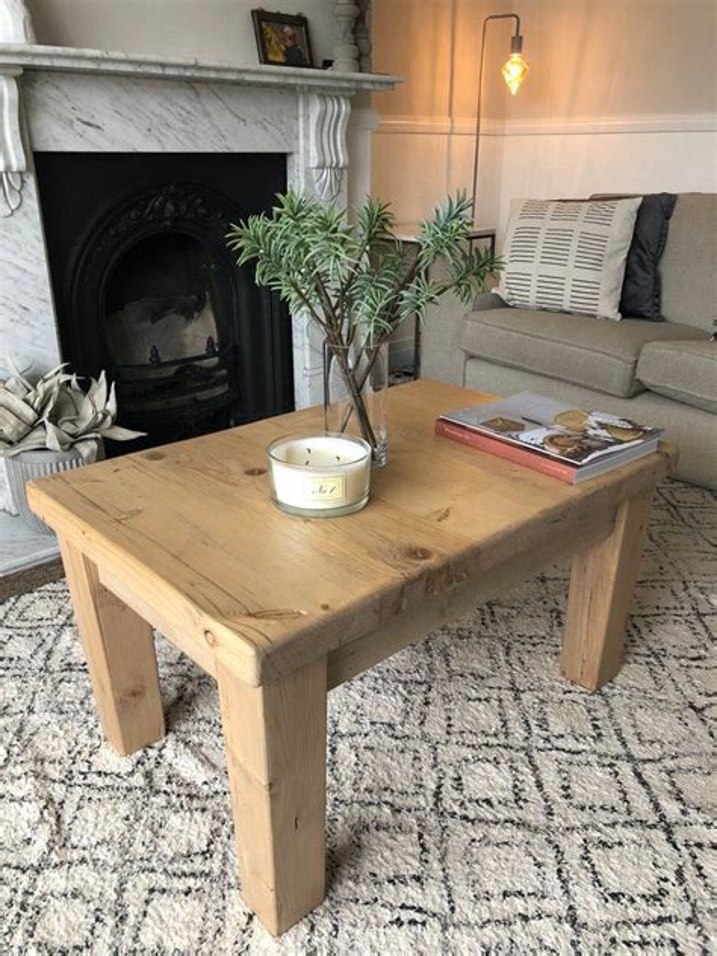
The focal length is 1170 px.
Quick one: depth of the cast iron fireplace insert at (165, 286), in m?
3.415 metres.
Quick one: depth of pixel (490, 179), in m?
4.595 metres.
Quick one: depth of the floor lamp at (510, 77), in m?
3.990 metres.
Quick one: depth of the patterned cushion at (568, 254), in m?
3.391 metres.
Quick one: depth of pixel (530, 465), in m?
2.179 metres.
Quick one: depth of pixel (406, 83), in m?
4.063 metres.
